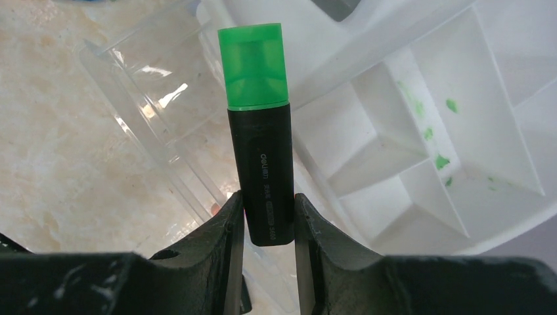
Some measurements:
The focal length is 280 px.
The camera is separated from the green cap at x=257, y=98 by 4.5 inches.
The distance of point x=81, y=208 from the green cap at x=257, y=98 is about 13.7 inches.
The real-world distance between point x=108, y=65 and point x=397, y=128 is approximately 13.1 inches.
Behind point x=417, y=107, at a greater camera distance, sits point x=81, y=208, by 6.0 inches.
Given point x=56, y=16 and point x=397, y=128, the farther one from the lens is point x=56, y=16.
By my estimate, point x=456, y=94 is 7.2 inches from the camera.
From where the picture was taken, point x=67, y=23 is about 12.6 inches away.
